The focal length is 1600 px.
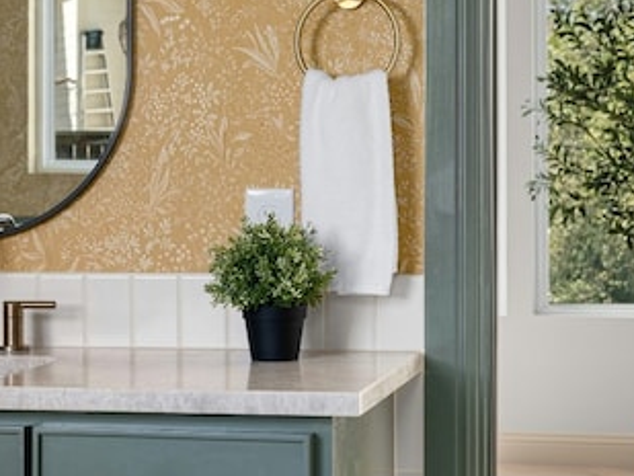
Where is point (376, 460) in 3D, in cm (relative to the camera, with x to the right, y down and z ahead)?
(9, 34, 243)

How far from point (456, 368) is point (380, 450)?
19cm

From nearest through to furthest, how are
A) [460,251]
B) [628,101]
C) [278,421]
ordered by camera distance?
[278,421]
[460,251]
[628,101]

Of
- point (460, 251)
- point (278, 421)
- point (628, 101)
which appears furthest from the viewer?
point (628, 101)

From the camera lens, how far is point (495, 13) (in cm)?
267

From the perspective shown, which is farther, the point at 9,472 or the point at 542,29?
the point at 542,29

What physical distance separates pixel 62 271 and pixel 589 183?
13.2 ft

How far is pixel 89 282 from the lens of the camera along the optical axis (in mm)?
2637

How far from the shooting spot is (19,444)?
6.80ft

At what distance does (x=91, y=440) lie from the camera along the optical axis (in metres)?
2.05

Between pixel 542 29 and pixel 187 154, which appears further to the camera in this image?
pixel 542 29

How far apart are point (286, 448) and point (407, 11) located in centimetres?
85

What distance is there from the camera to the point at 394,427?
2.54 m

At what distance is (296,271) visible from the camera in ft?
7.76

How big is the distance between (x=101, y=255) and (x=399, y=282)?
50cm

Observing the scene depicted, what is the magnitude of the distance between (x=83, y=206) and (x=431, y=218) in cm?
58

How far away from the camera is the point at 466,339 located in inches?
99.9

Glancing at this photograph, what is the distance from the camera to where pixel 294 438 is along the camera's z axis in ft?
6.58

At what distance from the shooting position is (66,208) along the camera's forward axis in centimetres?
266

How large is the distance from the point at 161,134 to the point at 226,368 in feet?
1.62

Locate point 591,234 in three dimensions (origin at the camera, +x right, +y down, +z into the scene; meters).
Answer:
(1.17, -0.01, 6.80)

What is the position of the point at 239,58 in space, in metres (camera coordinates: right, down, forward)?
(-0.13, -0.29, 2.61)

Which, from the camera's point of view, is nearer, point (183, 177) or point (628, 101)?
point (183, 177)
